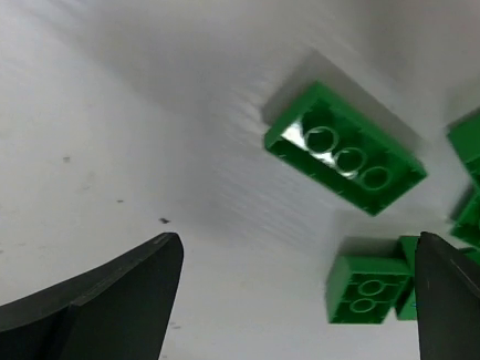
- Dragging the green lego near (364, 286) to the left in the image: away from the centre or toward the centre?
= toward the centre
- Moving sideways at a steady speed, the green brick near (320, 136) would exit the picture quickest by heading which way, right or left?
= right
